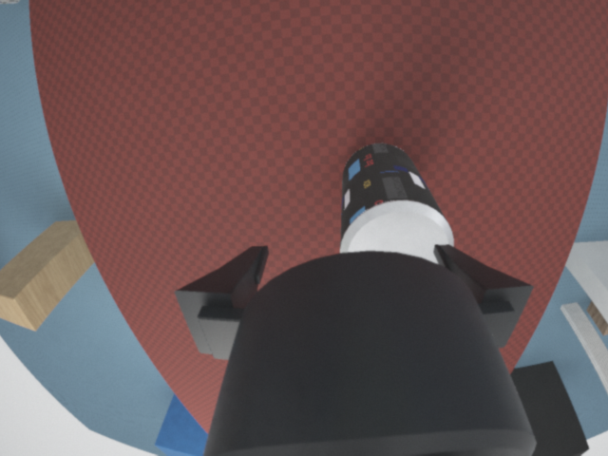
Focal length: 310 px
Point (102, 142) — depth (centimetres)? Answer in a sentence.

Looking through the camera, point (102, 142) is about 28.4 centimetres away.

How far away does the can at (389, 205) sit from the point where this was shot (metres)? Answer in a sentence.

In camera coordinates, the can at (389, 205) has a depth of 0.156 metres.

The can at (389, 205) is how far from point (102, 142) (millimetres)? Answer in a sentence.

The direct distance between point (102, 142) and the can at (389, 205) works out to 304 millimetres.

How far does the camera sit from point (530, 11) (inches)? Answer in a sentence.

The range from the camera to point (530, 11) is 6.8 inches.

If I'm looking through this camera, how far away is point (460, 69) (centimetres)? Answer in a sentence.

The range from the camera to point (460, 69) is 21.3 centimetres.

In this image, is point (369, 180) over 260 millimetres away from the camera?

Nope

